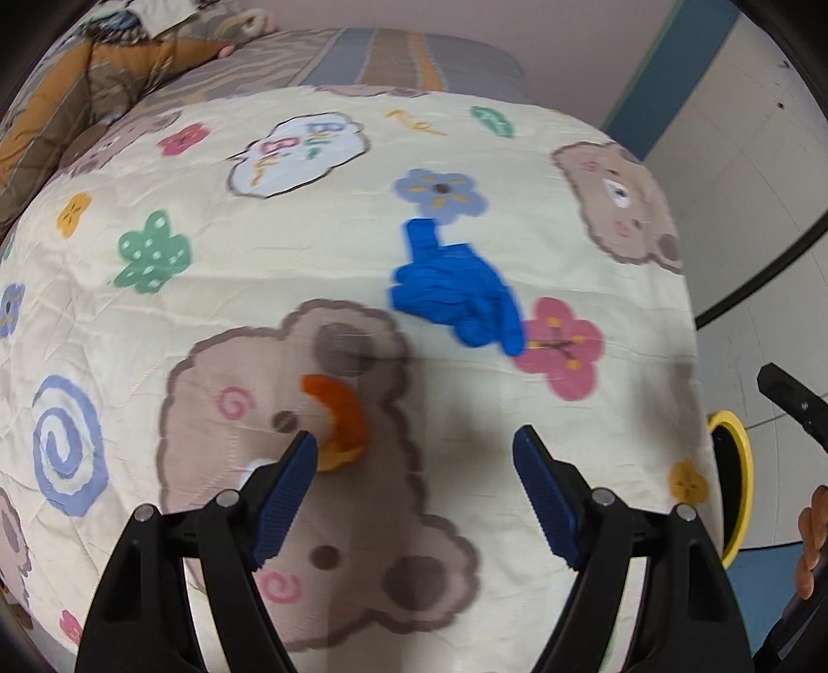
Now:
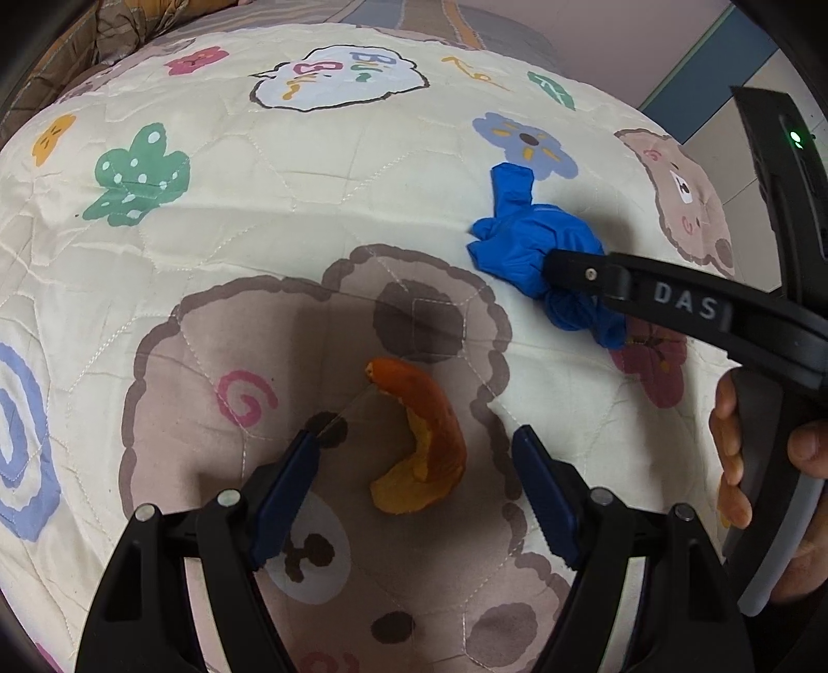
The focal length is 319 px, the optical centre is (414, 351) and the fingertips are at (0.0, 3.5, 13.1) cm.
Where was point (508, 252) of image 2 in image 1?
[411, 293]
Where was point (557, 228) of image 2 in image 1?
[455, 269]
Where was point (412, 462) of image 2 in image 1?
[333, 440]
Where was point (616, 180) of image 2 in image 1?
[531, 205]
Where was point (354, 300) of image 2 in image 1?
[299, 339]
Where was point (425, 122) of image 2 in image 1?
[352, 194]
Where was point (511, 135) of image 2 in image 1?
[426, 189]
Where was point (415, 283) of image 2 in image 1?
[339, 324]
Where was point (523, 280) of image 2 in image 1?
[427, 312]
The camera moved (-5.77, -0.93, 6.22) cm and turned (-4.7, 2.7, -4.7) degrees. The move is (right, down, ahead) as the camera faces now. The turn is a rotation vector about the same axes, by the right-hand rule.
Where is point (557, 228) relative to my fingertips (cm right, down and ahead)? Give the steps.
In image 1: (455, 269)
Lens distortion: too large to triangulate
Depth ≈ 13.8 cm
Right of the camera ≈ 7.1 cm
Down from the camera ≈ -6.1 cm
From the fingertips = (right, down, depth) - fingertips = (7.1, -6.1, 13.8) - (0.0, 3.5, 13.1) = (7.1, -9.6, 0.7) cm
Between the fingers? no
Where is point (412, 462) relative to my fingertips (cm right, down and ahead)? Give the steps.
In image 1: (333, 440)
Lens distortion: too large to triangulate
Depth ≈ 11.5 cm
Right of the camera ≈ -0.1 cm
Down from the camera ≈ 4.2 cm
From the fingertips = (right, down, depth) - fingertips = (-0.1, 4.2, 11.5) - (0.0, 3.5, 13.1) = (-0.1, 0.7, -1.6) cm
Between the fingers? yes
